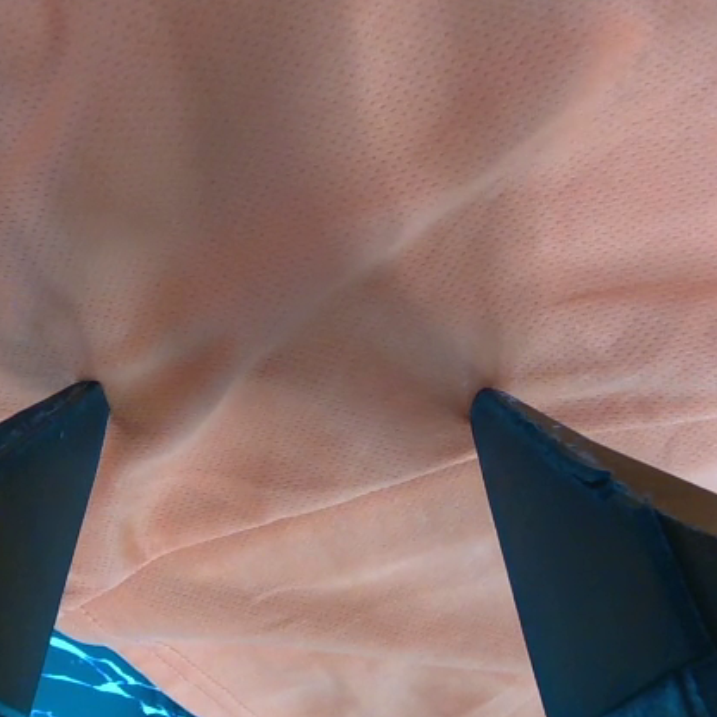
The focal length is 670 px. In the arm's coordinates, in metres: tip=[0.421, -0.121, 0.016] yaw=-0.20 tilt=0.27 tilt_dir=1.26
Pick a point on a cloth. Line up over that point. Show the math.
Cloth: at (299, 171)
Where the gripper would land: (286, 389)
Gap right in the picture: about 0.001 m
Gap up in the picture: about 0.053 m
Picture right, in the arm's axes = (cos(yaw), sin(yaw)) = (cos(-0.20), sin(-0.20)) = (0.980, -0.199)
Picture up, in the arm's axes = (-sin(yaw), cos(yaw)) = (0.199, 0.980)
Move = gap right * picture right + gap up * picture up = 0.001 * (0.980, -0.199) + 0.053 * (0.199, 0.980) = (0.012, 0.052) m
Goal = tip + move = (0.421, -0.121) + (0.012, 0.052) = (0.433, -0.069) m
Length of the move = sqrt(0.012^2 + 0.052^2) = 0.053 m
Already lined up (within 0.02 m)? 0.053 >= 0.02, so no
